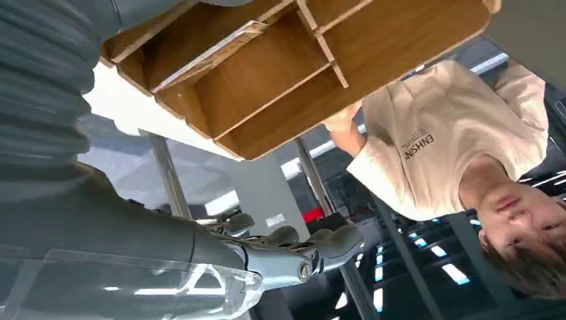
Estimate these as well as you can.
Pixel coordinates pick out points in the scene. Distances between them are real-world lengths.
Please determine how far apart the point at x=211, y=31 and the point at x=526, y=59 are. about 24.3 centimeters
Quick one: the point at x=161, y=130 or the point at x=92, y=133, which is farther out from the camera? the point at x=92, y=133
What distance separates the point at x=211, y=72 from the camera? about 21.9 centimeters
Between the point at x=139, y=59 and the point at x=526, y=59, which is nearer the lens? the point at x=139, y=59
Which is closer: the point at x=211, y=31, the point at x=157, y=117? the point at x=211, y=31
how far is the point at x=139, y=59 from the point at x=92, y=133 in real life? about 166.5 centimeters
